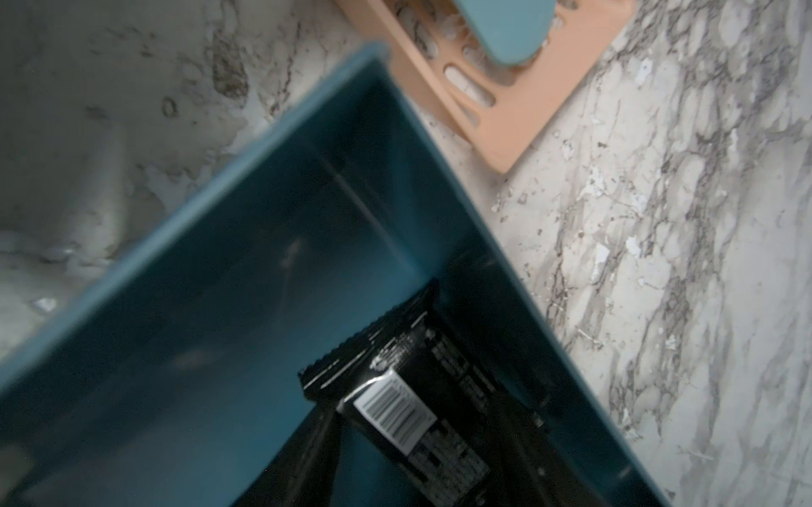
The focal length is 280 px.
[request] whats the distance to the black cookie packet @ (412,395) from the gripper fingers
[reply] About 0.010 m.
